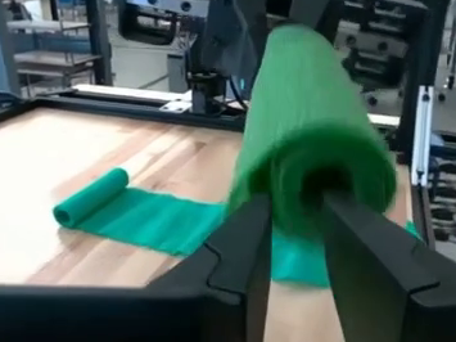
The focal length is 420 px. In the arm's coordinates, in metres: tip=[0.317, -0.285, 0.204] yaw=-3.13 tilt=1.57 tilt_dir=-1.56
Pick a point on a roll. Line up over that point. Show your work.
Roll: pixel (303, 108)
Where the gripper would land: (292, 210)
Gap right in the picture ~ 0.002 m
Gap up in the picture ~ 0.014 m
Picture right, in the arm's axes = (cos(yaw), sin(yaw)) = (cos(-3.13), sin(-3.13)) = (-1.000, -0.012)
Picture up, in the arm's axes = (-sin(yaw), cos(yaw)) = (0.012, -1.000)
Move = gap right * picture right + gap up * picture up = 0.002 * (-1.000, -0.012) + 0.014 * (0.012, -1.000) = (-0.002, -0.014) m
Goal = tip + move = (0.317, -0.285) + (-0.002, -0.014) = (0.315, -0.299) m
Length of the move = sqrt((-0.002)**2 + (-0.014)**2) = 0.014 m
Lined up to begin with (within 0.02 m)? 0.014 < 0.02, so yes
